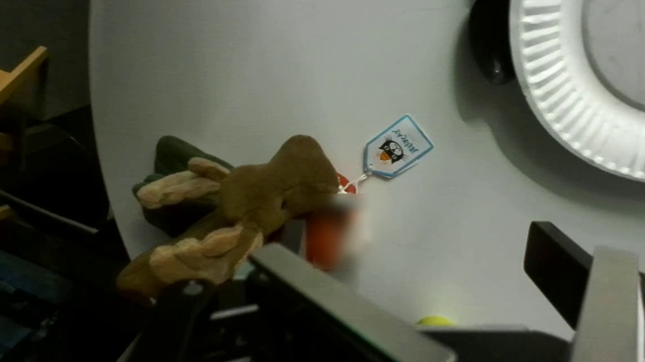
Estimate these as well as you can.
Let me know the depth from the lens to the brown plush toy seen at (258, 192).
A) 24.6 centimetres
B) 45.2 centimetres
A
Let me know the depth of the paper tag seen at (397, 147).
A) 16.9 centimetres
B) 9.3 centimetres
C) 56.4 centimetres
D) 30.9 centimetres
D
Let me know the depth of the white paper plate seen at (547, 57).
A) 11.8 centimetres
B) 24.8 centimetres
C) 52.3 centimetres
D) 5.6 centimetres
B
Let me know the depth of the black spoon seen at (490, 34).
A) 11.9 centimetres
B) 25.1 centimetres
B
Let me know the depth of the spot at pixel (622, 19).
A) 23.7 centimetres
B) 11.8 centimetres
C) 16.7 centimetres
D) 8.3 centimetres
A
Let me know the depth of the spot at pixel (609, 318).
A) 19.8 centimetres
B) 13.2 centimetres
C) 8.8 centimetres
C
